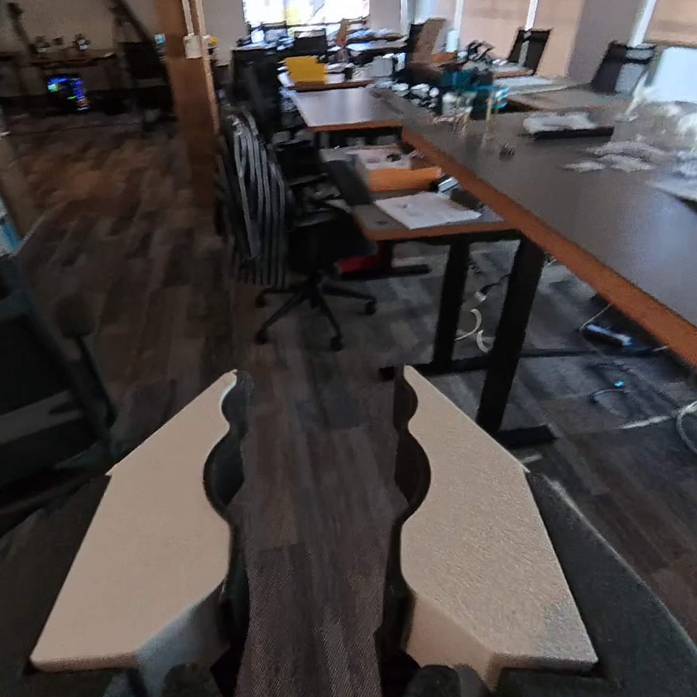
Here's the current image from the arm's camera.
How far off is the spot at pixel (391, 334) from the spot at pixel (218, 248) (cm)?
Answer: 162 cm
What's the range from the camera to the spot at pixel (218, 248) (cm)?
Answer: 350 cm
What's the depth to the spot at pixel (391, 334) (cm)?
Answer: 254 cm
